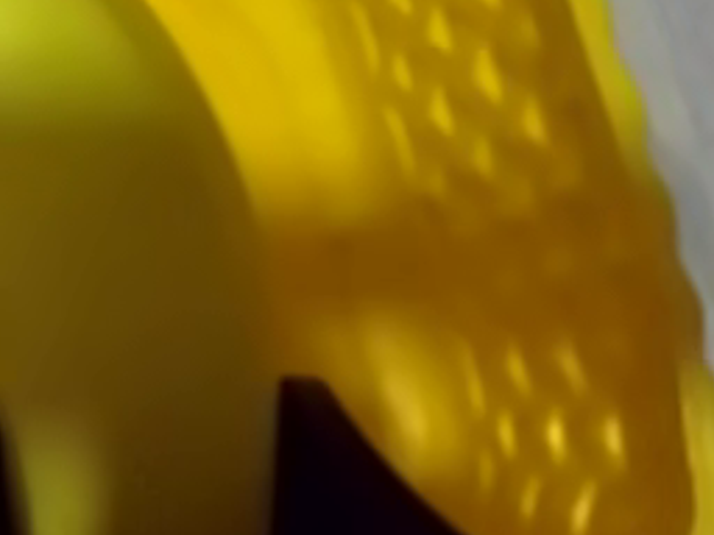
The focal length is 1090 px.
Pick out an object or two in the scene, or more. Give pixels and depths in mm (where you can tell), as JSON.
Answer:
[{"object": "yellow basket", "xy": [469, 137], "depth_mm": 227}, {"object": "banana", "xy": [51, 193]}]

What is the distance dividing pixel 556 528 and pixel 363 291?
0.085 metres

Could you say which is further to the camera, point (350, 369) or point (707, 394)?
point (350, 369)

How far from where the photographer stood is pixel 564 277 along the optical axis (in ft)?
0.640

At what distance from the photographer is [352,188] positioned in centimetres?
26.2

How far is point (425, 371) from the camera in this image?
0.809 ft

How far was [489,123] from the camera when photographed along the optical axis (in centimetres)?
21.7

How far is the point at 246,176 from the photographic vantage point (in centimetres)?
26.2

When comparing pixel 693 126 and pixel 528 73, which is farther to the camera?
pixel 693 126

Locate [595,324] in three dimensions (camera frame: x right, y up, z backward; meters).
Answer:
(0.041, -0.010, -0.184)

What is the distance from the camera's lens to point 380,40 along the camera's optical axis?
25.4 centimetres

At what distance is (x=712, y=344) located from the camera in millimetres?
272

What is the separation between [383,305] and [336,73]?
5.9 centimetres

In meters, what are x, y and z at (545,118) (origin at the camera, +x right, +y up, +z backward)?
(0.035, 0.027, -0.195)

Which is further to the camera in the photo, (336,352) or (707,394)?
(336,352)

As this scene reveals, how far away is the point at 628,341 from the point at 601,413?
1.8cm

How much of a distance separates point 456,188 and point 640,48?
84mm

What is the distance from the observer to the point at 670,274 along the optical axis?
0.159 metres
